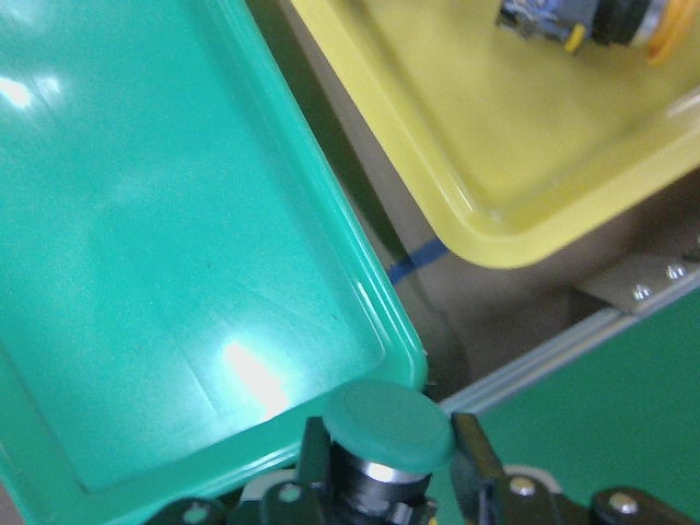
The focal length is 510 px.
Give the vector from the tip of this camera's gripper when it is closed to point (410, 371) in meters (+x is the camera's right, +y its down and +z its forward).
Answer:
(0.016, -0.005, 0.088)

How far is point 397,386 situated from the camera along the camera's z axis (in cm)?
16.5

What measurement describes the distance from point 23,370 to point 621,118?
1.172 feet

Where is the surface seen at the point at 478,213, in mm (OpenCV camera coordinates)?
(59, -22, 246)

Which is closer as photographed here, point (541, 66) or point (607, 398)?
point (607, 398)

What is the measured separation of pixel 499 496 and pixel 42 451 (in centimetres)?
29.5

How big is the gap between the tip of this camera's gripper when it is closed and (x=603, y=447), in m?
0.097

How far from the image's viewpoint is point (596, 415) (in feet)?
0.653

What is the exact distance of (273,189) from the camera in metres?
0.268

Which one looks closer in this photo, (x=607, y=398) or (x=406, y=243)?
(x=607, y=398)

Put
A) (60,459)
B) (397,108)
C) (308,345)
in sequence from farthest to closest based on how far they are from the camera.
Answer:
(60,459) > (308,345) > (397,108)

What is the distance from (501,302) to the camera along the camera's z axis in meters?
0.264

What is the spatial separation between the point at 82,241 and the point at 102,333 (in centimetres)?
5.4

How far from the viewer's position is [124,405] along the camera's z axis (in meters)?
0.295

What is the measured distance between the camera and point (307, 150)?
0.239m

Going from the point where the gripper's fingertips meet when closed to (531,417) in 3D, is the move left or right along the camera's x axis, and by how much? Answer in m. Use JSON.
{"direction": "right", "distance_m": 0.059}

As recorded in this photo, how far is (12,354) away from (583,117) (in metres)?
0.344

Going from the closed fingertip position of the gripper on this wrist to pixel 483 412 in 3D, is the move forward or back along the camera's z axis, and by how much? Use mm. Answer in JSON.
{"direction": "forward", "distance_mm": 41}

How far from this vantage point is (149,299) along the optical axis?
28.5cm

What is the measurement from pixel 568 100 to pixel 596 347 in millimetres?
123

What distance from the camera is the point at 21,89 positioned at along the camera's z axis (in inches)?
10.80

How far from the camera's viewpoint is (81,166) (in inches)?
10.96

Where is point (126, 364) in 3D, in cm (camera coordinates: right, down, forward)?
(-13.3, 6.1, 29.2)

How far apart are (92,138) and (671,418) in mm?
306

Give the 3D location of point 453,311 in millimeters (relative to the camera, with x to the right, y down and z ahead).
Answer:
(51, 28, 268)

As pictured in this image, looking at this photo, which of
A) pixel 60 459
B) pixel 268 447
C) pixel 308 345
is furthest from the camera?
pixel 60 459

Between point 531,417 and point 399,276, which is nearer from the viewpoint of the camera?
point 531,417
